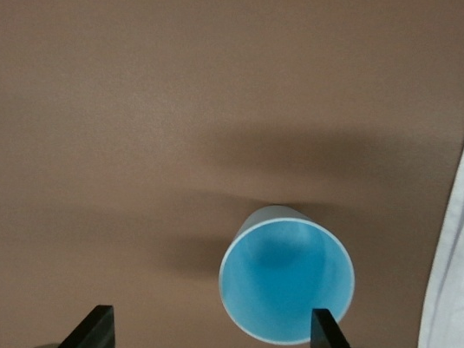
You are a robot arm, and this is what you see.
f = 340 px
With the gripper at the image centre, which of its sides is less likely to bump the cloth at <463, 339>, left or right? Left.
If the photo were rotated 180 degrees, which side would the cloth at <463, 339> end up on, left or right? Left.
